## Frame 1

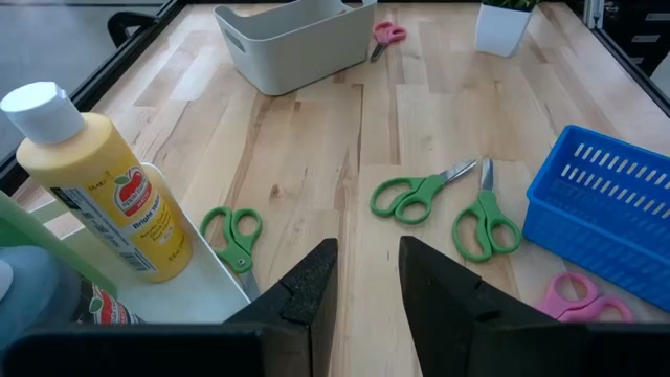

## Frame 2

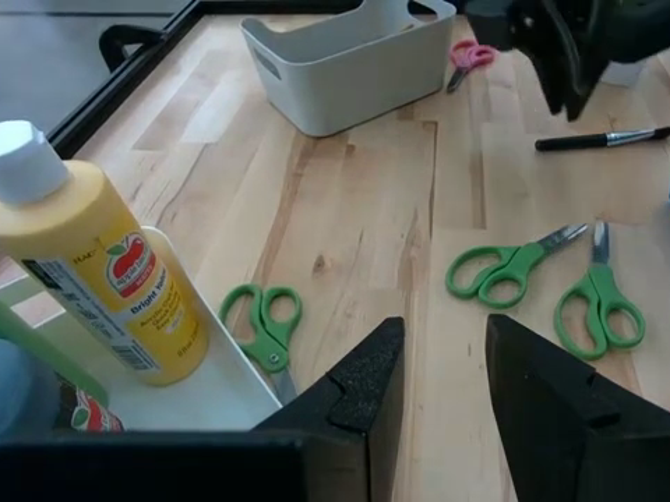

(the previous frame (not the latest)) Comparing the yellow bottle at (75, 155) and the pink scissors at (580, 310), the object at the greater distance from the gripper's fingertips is the pink scissors.
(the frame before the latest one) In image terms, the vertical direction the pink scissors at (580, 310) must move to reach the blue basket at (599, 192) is up.
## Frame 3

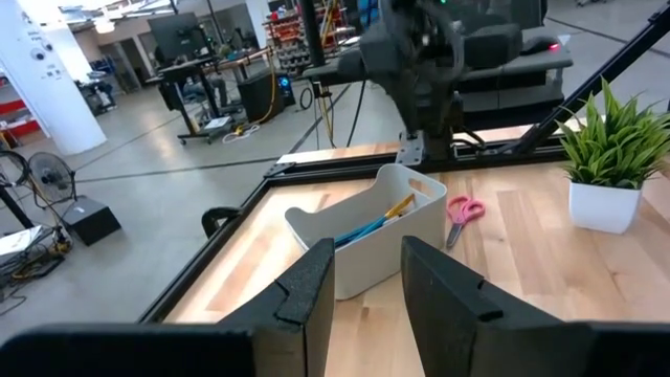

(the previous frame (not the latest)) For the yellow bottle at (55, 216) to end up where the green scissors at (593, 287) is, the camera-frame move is 272 mm to the right, 38 mm down and 135 mm forward.
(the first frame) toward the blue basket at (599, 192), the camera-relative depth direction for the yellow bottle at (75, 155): farther
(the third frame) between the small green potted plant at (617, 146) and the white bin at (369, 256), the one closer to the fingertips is the white bin.
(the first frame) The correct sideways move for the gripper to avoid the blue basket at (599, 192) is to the left.
